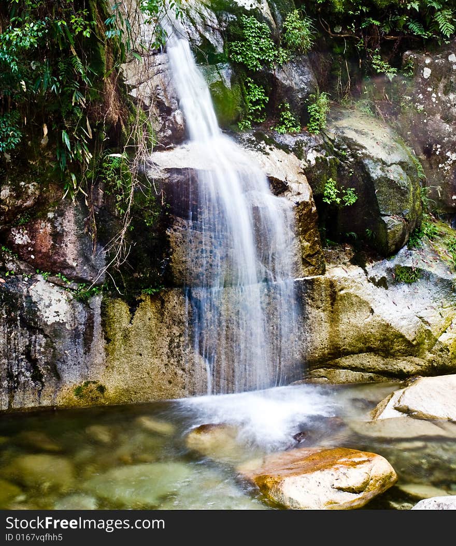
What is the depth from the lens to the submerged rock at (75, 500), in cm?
358.2
